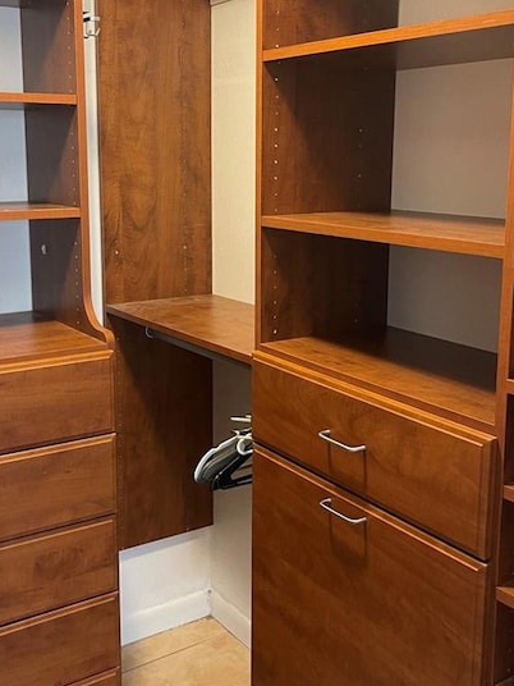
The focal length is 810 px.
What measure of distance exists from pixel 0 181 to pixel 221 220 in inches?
25.1

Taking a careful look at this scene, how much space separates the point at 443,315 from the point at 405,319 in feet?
0.35

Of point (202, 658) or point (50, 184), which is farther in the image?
point (202, 658)

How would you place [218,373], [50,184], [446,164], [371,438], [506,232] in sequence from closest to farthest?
[506,232]
[371,438]
[446,164]
[50,184]
[218,373]

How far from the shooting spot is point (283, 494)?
1637mm

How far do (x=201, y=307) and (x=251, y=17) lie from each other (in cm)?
81

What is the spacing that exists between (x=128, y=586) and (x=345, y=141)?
1.59 meters

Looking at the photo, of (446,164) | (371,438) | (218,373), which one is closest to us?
(371,438)

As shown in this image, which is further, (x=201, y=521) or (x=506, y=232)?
(x=201, y=521)

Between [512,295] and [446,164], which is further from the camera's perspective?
[446,164]

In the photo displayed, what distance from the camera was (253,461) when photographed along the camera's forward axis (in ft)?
5.61

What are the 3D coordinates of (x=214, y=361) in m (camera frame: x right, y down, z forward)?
(-0.13, 0.06, 2.52)

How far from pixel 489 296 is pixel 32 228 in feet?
4.03

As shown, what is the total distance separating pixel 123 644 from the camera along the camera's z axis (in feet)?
8.47

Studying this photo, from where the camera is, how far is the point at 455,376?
148cm

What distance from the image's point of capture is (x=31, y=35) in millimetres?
2029

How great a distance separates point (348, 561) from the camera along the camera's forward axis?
58.8 inches

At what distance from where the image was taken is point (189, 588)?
2.70 m

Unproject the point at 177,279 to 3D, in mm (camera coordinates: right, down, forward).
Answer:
(-239, -190, 2402)

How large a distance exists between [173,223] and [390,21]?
35.4 inches

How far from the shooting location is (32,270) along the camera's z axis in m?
2.21

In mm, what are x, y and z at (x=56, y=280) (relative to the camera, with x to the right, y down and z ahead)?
(-520, -161, 2078)

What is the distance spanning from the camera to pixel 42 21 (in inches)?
76.8
